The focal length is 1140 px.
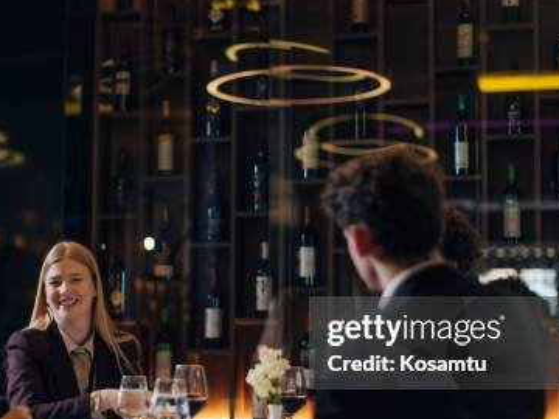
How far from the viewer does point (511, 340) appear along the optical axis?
7.49ft

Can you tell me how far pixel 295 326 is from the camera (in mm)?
4881

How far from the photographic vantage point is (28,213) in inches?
187

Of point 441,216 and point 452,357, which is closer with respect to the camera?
point 441,216

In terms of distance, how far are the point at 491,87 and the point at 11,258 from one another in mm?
2135

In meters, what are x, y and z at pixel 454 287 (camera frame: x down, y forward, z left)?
(0.13, 1.95, -0.30)

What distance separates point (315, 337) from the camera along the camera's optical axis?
16.0 ft

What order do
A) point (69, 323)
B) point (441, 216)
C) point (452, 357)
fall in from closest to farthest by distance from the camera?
point (441, 216)
point (69, 323)
point (452, 357)

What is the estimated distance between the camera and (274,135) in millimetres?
5010

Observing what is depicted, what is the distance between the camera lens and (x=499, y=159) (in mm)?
4815

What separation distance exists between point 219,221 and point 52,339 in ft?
5.19

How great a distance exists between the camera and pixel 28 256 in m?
4.72

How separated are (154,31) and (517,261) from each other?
189 cm

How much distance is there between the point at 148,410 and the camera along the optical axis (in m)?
2.66

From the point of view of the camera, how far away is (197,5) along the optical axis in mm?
5129

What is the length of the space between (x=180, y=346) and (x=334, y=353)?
67cm

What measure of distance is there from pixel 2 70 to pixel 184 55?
2.65 feet

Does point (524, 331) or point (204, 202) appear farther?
point (204, 202)

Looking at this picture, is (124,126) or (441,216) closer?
(441,216)

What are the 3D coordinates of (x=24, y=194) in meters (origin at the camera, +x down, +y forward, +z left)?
(-0.06, 4.77, 1.08)

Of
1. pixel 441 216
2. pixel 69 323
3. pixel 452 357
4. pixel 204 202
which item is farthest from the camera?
pixel 204 202

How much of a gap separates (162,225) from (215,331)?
530mm

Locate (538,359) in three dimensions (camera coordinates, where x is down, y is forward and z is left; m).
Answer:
(0.29, 2.19, -0.49)
